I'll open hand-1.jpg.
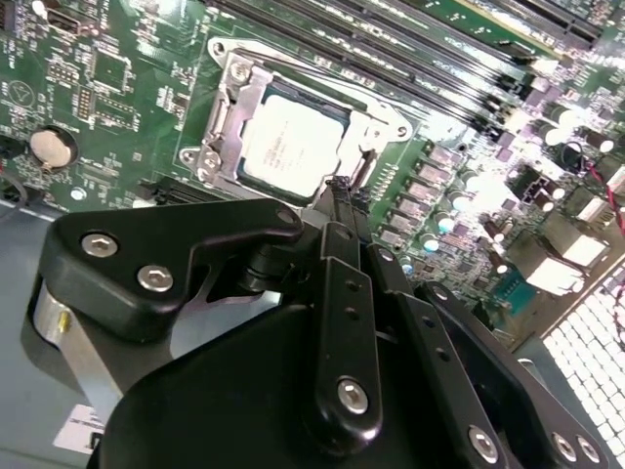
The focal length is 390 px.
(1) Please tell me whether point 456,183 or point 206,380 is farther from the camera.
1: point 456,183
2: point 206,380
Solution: 1
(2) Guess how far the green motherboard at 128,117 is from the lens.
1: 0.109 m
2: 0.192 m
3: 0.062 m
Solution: 2
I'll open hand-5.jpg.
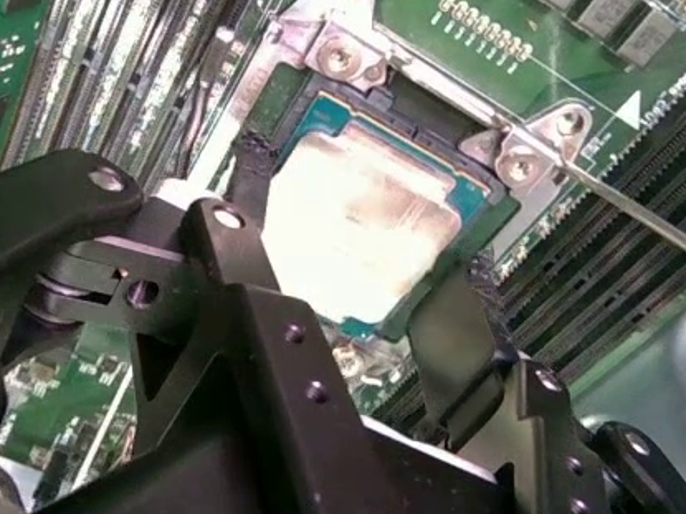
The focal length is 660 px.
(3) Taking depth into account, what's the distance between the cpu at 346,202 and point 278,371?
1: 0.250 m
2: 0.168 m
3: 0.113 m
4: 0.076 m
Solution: 4
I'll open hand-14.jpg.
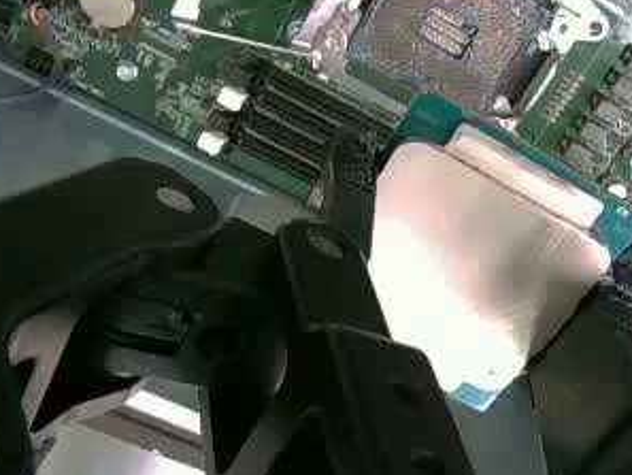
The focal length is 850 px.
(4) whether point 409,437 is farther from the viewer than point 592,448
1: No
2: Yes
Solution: 1
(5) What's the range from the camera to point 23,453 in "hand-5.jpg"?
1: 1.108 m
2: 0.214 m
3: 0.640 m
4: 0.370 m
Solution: 2
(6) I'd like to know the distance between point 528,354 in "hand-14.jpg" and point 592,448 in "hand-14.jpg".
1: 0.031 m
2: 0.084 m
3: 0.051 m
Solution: 1
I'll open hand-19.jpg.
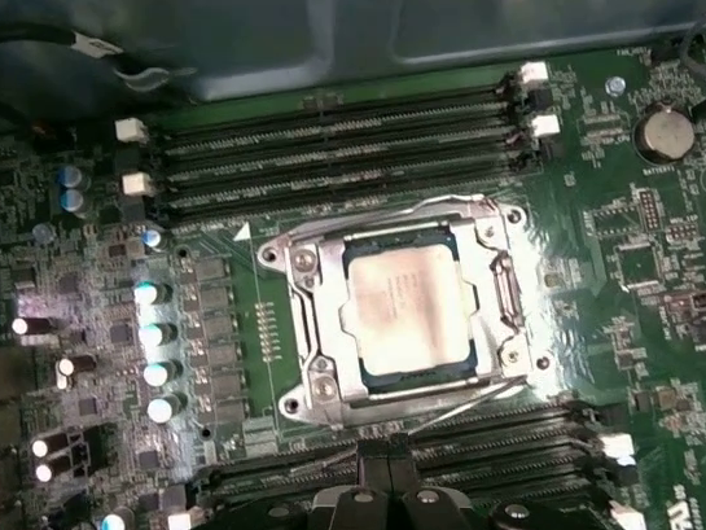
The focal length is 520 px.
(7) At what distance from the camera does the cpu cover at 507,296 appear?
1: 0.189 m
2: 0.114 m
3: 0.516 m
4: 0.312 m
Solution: 1
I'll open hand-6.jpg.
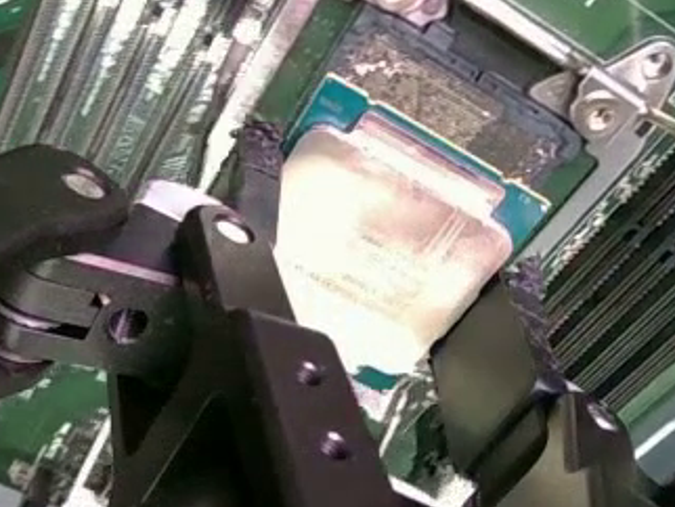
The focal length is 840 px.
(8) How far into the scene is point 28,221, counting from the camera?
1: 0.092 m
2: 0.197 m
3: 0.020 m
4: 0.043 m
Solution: 1
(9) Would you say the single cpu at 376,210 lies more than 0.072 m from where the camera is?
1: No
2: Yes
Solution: 2
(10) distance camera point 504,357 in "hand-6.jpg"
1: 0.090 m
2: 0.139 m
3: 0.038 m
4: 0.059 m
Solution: 2
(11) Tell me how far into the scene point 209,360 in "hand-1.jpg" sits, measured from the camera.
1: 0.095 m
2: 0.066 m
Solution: 2
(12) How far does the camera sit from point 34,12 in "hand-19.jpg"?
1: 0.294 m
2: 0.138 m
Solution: 2
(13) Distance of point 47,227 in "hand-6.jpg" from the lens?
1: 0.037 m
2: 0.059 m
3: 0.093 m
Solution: 3
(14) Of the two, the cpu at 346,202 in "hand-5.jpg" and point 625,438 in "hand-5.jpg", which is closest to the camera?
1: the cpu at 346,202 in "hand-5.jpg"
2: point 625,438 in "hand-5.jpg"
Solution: 2
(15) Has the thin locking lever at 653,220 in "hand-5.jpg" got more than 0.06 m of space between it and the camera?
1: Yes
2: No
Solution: 1
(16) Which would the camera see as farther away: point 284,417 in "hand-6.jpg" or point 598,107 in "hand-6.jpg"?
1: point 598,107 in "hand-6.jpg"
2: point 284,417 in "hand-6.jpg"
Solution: 1
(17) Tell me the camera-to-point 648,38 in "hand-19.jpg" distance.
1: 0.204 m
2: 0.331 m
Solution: 1
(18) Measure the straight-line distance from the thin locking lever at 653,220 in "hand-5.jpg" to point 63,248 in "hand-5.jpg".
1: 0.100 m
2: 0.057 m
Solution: 1
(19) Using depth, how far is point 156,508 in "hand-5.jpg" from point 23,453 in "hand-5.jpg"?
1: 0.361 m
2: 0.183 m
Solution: 2
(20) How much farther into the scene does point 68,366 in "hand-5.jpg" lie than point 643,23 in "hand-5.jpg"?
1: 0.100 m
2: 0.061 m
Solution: 2
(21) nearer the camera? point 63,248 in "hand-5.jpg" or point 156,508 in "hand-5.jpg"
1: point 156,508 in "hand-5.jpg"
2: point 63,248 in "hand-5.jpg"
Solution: 1
